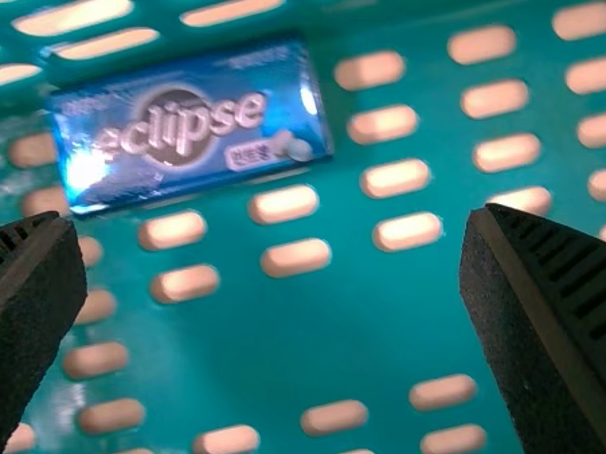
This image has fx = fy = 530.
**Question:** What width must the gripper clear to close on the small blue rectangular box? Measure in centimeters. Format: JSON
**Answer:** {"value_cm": 3.6}

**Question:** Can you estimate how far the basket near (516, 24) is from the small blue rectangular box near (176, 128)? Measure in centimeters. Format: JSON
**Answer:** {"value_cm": 11.2}

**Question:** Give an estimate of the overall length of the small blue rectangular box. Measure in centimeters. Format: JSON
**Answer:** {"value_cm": 7.6}

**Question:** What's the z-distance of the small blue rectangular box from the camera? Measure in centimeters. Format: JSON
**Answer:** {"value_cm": 14.7}

